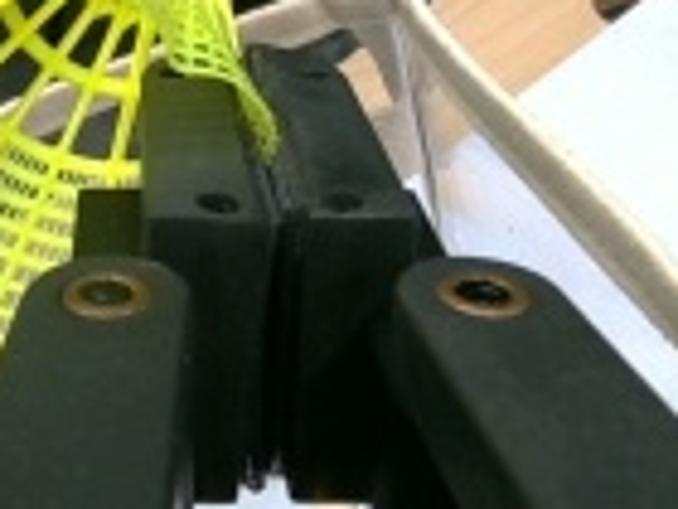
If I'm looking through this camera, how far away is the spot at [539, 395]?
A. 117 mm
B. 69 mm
B
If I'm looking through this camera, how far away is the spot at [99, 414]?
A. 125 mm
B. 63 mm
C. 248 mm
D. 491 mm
B
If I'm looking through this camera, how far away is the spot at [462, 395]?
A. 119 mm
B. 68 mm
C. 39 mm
B
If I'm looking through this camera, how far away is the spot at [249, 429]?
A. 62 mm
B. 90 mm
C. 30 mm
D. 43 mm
B
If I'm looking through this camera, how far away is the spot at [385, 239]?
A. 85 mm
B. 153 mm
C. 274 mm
A
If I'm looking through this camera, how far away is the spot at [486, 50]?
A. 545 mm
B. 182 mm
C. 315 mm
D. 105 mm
A
